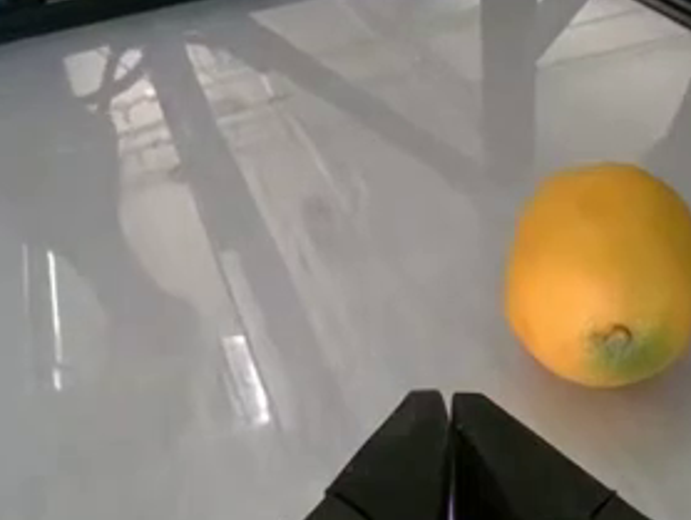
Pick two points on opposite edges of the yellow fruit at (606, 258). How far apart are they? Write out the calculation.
Real span: about 6.1 cm
Opposite edges: (606, 165), (606, 386)
Span in the image = 386 - 165 = 221 px
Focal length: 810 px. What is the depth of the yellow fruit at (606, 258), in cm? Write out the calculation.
Depth = focal length * real span / span in the image = 810 * 6.1 / 221 = 22.4 cm
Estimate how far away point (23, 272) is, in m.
0.31
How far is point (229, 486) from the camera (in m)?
0.22
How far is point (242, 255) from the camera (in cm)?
30.4
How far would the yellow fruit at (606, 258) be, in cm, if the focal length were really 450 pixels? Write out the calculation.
Depth = focal length * real span / span in the image = 450 * 6.1 / 221 = 12.4 cm
